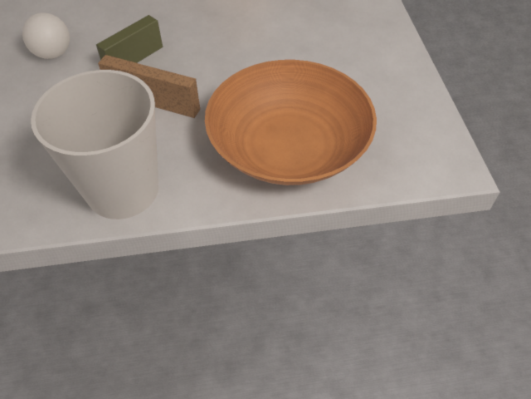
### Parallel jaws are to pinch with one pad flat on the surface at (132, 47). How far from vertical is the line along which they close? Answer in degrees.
Around 90°

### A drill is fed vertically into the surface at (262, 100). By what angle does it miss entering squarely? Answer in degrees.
Around 39°

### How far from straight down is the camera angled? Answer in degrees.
Around 37°

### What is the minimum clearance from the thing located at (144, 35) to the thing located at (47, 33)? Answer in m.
Around 0.04 m

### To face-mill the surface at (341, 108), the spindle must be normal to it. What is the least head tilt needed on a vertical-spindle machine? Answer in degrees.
Around 45°

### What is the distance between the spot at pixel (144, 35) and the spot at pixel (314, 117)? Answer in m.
Around 0.20 m

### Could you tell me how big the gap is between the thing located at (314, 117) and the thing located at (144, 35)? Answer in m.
Around 0.12 m

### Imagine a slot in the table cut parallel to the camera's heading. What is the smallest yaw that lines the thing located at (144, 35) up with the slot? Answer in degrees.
Around 44°

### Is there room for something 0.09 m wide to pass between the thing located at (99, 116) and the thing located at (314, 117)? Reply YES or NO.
NO

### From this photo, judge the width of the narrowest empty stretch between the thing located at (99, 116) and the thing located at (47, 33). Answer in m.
Around 0.15 m

